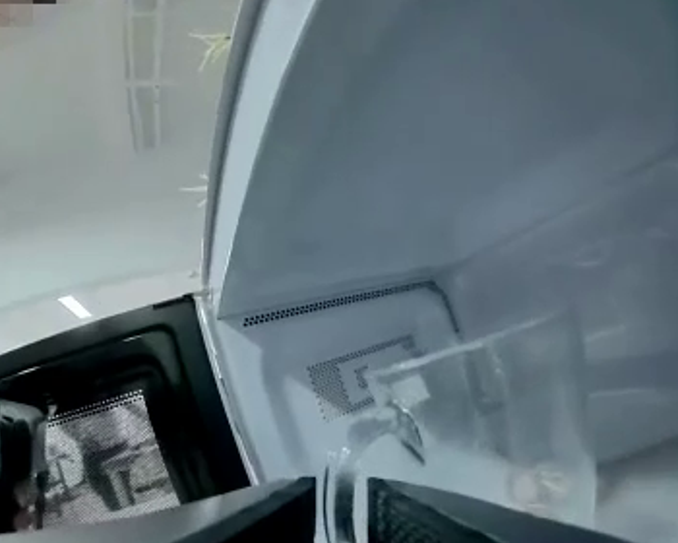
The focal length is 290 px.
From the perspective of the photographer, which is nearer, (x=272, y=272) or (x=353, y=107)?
(x=353, y=107)

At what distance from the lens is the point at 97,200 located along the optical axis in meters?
2.183

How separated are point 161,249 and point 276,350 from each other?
2717 mm

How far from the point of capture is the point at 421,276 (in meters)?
0.326

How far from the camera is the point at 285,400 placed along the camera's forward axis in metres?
0.226

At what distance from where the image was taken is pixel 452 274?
33.4 cm

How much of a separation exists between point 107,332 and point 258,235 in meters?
0.179

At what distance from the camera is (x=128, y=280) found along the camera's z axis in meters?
2.223

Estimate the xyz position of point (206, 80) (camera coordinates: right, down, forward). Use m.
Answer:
(-1.088, -1.628, 2.211)

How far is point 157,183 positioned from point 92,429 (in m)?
2.925

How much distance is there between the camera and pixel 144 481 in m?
0.183

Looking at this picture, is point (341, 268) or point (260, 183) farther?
point (341, 268)

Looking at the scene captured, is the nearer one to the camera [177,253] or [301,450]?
[301,450]

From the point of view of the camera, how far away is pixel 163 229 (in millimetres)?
2493

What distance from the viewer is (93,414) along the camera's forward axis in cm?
18.5

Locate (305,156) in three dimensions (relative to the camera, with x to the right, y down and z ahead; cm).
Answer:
(-1.1, -3.8, 9.5)

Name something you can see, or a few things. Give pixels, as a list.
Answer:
- microwave (541, 68)
- cup (551, 396)

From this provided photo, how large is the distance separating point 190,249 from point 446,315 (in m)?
2.738
